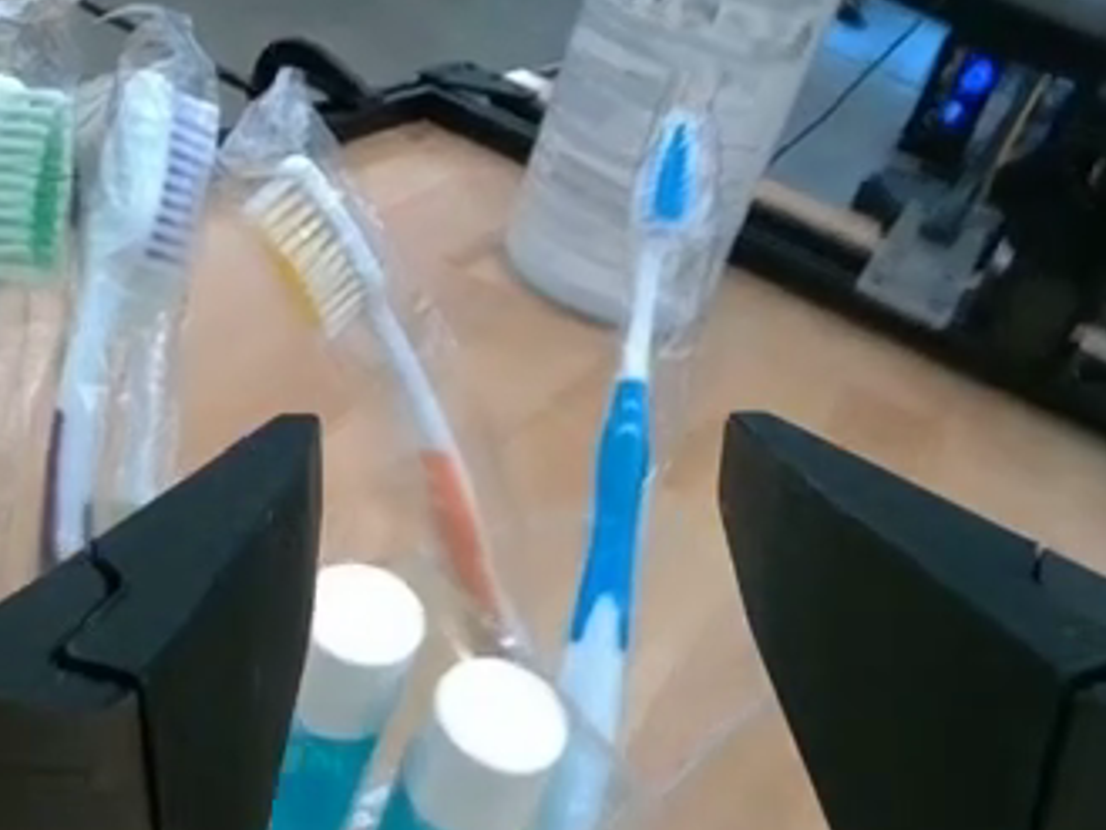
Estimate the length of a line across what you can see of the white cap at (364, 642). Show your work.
True size ≈ 2.8 cm
Opposite edges: (349, 737), (377, 568)
Apparent size = √((377 − 349)² + (737 − 568)²) = 171 px
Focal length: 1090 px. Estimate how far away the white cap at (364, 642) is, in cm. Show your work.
Distance from the camera = focal length × true size ÷ apparent size = 1090 × 2.8 ÷ 171 = 17.8 cm
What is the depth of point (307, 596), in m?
0.098
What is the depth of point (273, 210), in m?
0.182
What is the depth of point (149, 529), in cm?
7.9
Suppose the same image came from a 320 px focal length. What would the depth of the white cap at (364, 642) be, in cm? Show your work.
Distance from the camera = focal length × true size ÷ apparent size = 320 × 2.8 ÷ 171 = 5.2 cm
